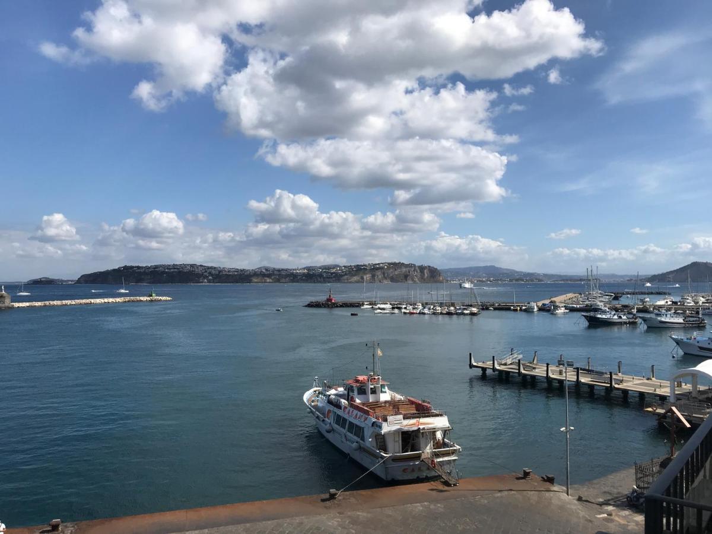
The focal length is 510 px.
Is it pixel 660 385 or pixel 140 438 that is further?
pixel 660 385

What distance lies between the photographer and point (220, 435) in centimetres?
3678

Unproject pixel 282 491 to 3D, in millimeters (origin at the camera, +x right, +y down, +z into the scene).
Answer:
(-3980, 12101, 27594)

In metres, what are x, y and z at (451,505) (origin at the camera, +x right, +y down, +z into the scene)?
(3.83, 9.54, 20.45)

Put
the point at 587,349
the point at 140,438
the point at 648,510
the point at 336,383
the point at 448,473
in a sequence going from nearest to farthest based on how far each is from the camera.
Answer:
the point at 648,510, the point at 448,473, the point at 140,438, the point at 336,383, the point at 587,349

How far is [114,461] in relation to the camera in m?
31.9

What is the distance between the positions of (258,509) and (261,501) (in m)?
2.70

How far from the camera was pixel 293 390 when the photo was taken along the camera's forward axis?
50.2 metres

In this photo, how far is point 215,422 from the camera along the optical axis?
40000mm

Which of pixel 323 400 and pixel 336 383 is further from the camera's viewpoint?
pixel 336 383

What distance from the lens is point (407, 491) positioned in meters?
22.5

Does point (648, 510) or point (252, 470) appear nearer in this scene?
point (648, 510)

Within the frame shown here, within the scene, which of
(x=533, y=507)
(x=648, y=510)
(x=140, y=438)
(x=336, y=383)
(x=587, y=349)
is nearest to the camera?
(x=648, y=510)

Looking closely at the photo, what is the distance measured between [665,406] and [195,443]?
33.6m

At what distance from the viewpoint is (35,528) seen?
19.2 metres

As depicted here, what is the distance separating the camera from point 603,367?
204ft

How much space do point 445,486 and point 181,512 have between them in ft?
37.4

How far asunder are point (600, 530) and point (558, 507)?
2185 millimetres

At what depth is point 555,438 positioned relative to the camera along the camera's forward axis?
3581 cm

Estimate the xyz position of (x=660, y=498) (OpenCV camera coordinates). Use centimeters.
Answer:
(402, 305, 676)

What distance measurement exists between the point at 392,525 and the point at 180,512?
866cm

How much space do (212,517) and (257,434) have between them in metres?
17.1

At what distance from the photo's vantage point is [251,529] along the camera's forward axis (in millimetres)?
18594
